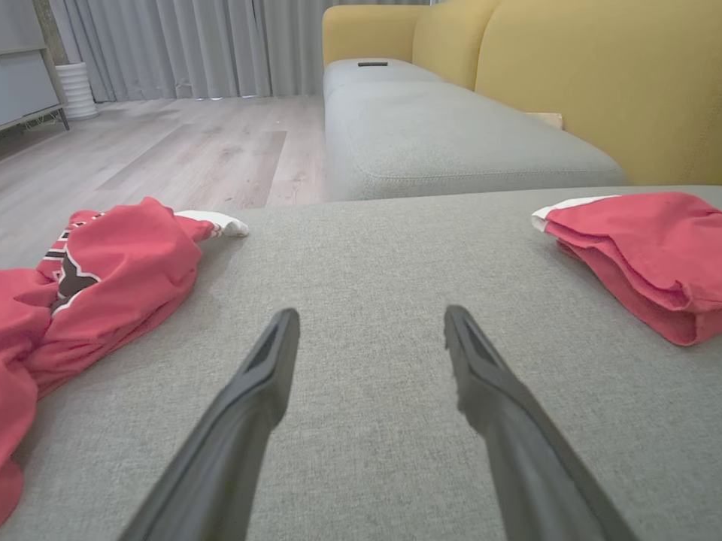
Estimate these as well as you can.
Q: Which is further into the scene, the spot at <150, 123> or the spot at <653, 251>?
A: the spot at <150, 123>
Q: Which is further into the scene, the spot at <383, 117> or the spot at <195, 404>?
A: the spot at <383, 117>
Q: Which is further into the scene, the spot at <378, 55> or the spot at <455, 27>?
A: the spot at <378, 55>
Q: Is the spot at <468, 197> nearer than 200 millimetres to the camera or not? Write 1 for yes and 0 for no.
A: 0
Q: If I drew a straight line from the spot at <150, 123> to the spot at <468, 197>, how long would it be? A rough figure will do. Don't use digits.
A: two thousand eight hundred fifty-one millimetres
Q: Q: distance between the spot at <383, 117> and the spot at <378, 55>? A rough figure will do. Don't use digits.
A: two thousand ninety millimetres
